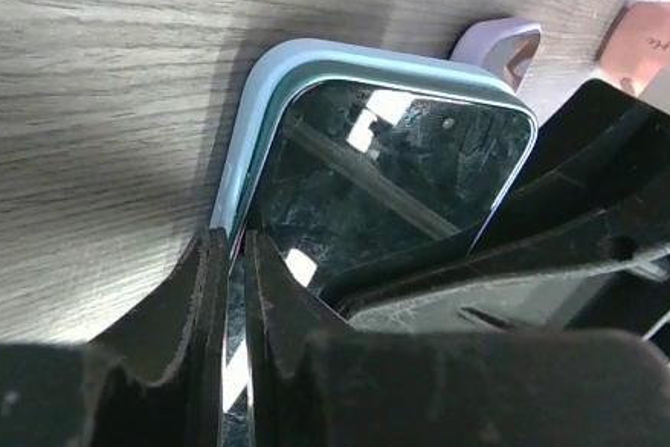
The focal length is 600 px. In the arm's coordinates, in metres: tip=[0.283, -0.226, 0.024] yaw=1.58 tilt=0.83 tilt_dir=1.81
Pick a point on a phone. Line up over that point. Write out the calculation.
Phone: at (370, 154)
Spot straight below the gripper: (199, 215)
Error right in the image ~ 0.029 m
Error up in the image ~ 0.020 m
Image right, in the arm's axes = (cos(yaw), sin(yaw)) = (cos(1.58), sin(1.58)) = (-0.009, 1.000)
Image up, in the arm's axes = (-sin(yaw), cos(yaw)) = (-1.000, -0.009)
Move = error right * image right + error up * image up = 0.029 * (-0.009, 1.000) + 0.020 * (-1.000, -0.009) = (-0.020, 0.029) m
Target = tip + move = (0.283, -0.226) + (-0.020, 0.029) = (0.263, -0.197) m
Distance to move = sqrt((-0.020)**2 + 0.029**2) = 0.035 m
Lined up already (within 0.02 m)? 0.035 >= 0.02, so no
